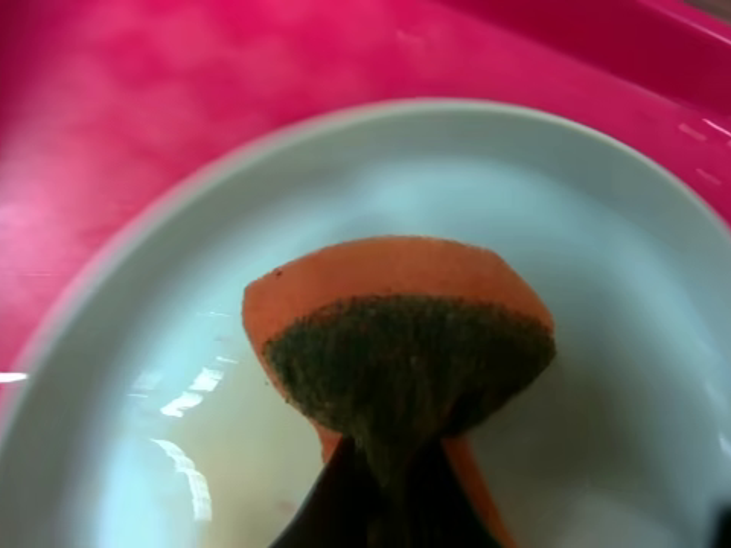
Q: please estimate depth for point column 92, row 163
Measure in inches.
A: The depth is 4.1in.
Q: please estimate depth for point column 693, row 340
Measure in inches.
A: The depth is 5.1in.
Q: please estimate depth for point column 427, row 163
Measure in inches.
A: The depth is 4.5in.
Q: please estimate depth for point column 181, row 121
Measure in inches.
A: The depth is 4.2in.
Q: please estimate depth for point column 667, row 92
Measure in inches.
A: The depth is 5.1in.
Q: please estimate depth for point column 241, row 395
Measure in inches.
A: The depth is 4.2in.
